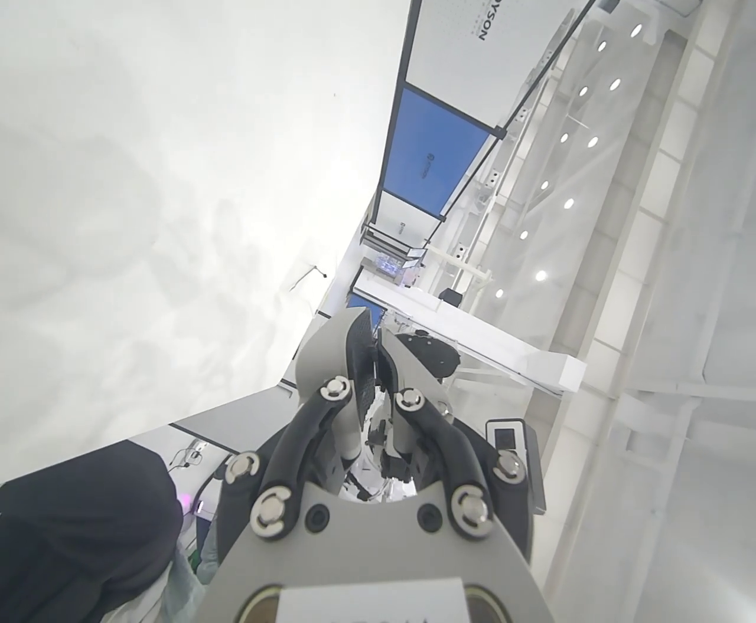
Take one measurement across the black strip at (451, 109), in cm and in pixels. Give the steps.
True span ≈ 94.4 cm
Edge pixels: (405, 86), (502, 134)
Span in pixels = sqrt((502 - 405)^2 + (134 - 86)^2) = 108 px
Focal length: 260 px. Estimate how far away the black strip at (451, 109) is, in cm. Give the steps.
Depth = focal length * true span / span in pixels = 260 * 94.4 / 108 = 227.3 cm
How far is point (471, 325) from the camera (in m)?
5.177
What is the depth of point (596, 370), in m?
4.766
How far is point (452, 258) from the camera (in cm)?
611.6
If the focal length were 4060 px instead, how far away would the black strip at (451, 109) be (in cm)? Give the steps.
Depth = focal length * true span / span in pixels = 4060 * 94.4 / 108 = 3548.7 cm
